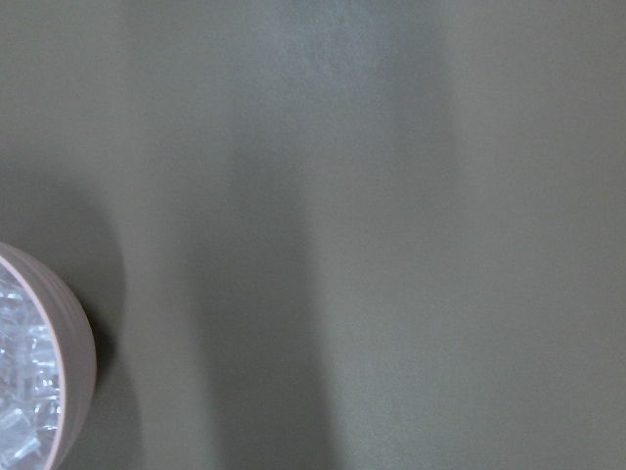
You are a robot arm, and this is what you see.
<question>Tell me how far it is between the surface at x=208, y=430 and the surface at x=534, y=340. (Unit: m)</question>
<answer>0.253 metres</answer>
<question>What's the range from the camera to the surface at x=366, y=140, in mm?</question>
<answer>337 millimetres</answer>
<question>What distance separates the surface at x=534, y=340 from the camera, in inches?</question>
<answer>12.9 inches</answer>
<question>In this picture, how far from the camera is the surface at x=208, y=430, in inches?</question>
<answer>13.7 inches</answer>
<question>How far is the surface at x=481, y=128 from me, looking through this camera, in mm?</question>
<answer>329 millimetres</answer>
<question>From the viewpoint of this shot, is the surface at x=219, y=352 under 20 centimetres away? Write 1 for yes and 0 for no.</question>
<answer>0</answer>
